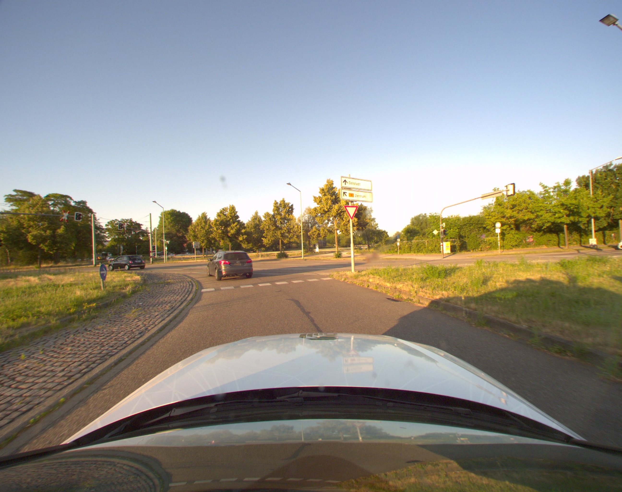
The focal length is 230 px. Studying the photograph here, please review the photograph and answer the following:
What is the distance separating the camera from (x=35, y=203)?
120 ft

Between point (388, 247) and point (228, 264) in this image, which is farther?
point (388, 247)

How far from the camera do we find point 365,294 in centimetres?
726

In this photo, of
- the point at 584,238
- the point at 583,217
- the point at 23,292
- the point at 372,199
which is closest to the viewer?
the point at 23,292

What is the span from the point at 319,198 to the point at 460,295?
25.5m

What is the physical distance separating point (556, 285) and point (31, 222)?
57457 millimetres

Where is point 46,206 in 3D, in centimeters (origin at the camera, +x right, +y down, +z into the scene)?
(-4275, -590, 3695)

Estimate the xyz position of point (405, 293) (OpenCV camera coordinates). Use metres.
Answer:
(2.62, 1.40, 6.77)

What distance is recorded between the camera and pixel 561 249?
93.2 feet

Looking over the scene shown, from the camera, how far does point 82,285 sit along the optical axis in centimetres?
984

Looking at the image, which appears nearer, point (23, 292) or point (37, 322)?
point (37, 322)

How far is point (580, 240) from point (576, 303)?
4654cm

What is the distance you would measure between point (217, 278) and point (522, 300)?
11.1 m

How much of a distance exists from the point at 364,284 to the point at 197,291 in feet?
21.0

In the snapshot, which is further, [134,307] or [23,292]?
[23,292]

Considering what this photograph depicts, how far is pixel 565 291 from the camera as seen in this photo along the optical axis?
5485 mm

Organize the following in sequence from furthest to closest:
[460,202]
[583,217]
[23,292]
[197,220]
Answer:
[197,220]
[583,217]
[460,202]
[23,292]

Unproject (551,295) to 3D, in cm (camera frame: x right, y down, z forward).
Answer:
(531, 112, 523)

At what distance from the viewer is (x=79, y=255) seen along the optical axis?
171 feet

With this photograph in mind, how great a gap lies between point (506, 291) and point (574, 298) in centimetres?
117

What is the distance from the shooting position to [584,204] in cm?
2420

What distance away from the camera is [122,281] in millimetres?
10885

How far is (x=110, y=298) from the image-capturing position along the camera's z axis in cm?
683
